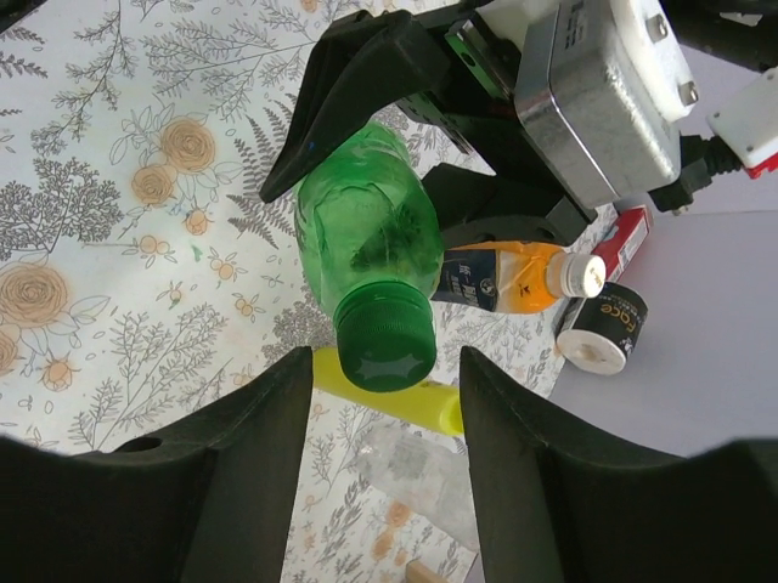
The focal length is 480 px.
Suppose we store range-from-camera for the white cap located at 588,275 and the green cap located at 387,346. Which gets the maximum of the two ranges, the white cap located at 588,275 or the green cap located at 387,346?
the white cap
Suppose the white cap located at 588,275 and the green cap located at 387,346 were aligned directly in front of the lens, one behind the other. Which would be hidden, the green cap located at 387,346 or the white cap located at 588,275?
the white cap
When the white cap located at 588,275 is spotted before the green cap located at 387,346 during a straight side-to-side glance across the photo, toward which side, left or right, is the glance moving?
left
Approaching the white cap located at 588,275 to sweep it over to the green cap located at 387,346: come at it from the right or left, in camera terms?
right
